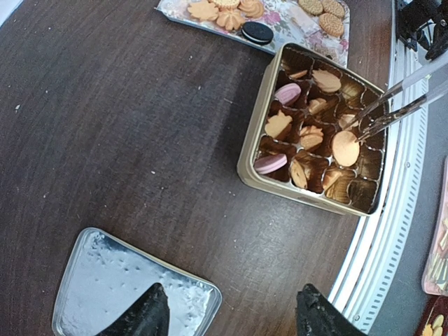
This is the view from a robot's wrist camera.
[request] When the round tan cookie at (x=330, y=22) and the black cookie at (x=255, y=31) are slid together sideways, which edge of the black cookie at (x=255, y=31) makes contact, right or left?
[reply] Right.
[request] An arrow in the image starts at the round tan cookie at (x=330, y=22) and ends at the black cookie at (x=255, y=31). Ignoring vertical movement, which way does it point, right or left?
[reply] Left.
